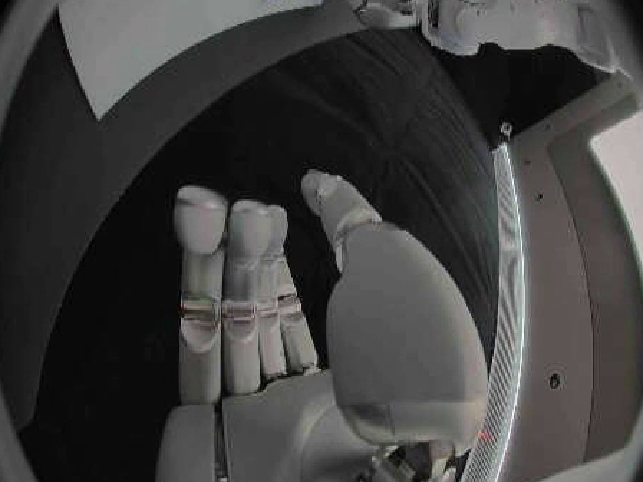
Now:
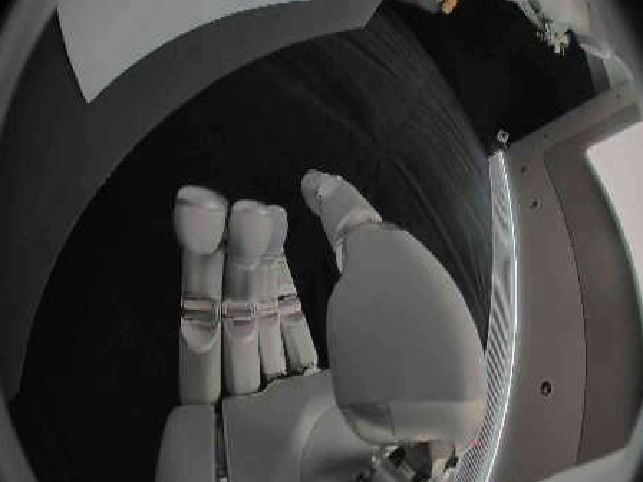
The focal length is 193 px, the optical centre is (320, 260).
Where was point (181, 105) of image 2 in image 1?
[194, 116]
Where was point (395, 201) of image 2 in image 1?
[404, 202]
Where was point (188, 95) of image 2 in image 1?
[201, 105]
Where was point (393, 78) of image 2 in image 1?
[398, 76]
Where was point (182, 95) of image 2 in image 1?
[196, 105]
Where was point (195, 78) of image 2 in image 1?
[209, 87]
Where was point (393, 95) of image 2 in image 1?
[398, 94]
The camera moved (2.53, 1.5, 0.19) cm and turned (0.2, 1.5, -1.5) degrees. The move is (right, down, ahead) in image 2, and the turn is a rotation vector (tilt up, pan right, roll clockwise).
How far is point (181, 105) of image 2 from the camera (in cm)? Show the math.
Same point in image 1: (194, 116)
Lens distortion: too large to triangulate
Estimated depth: about 21.7 cm
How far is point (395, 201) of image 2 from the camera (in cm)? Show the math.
Same point in image 1: (404, 202)
Lens distortion: too large to triangulate
Estimated depth: about 86.6 cm
